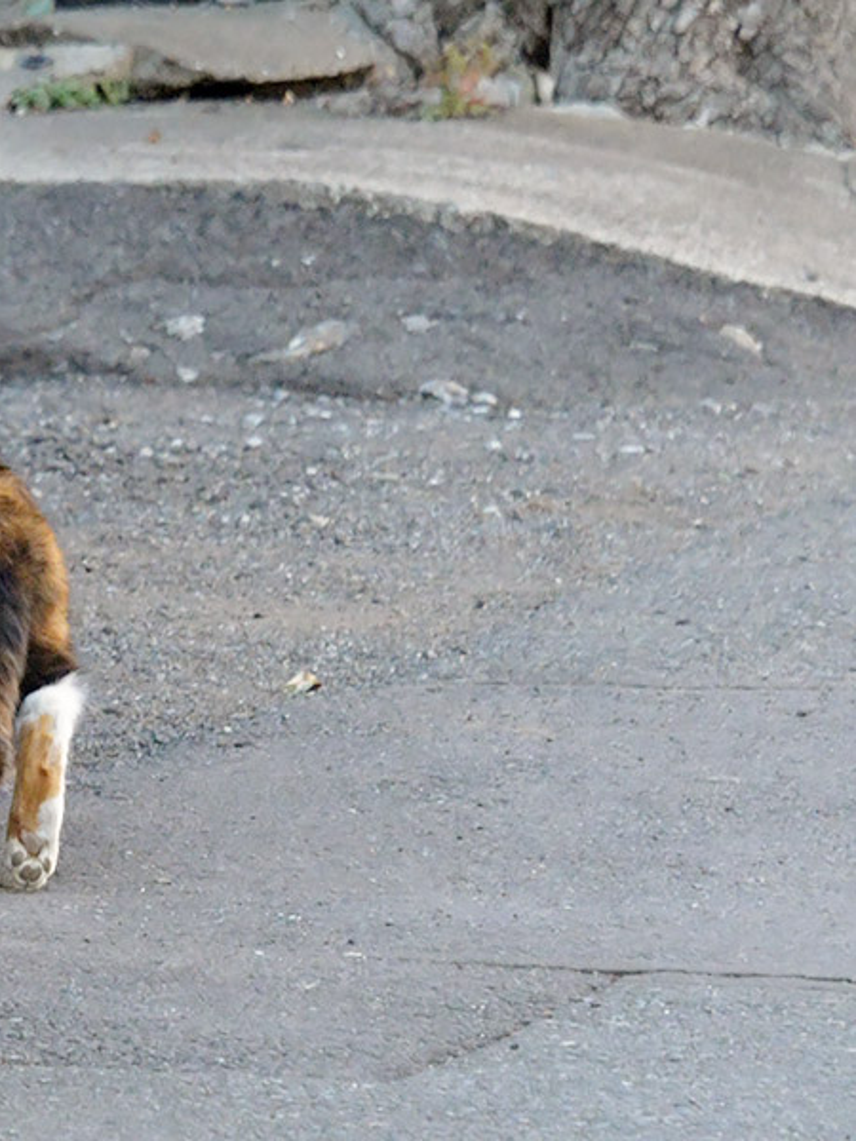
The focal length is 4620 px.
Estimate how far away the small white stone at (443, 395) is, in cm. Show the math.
Edges: (417, 389), (470, 397)
Physical size ≈ 22.2 cm
Apparent size = sqrt((470 - 417)^2 + (397 - 389)^2) = 54 px
Depth = focal length * physical size / apparent size = 4620 * 22.2 / 54 = 1899.3 cm
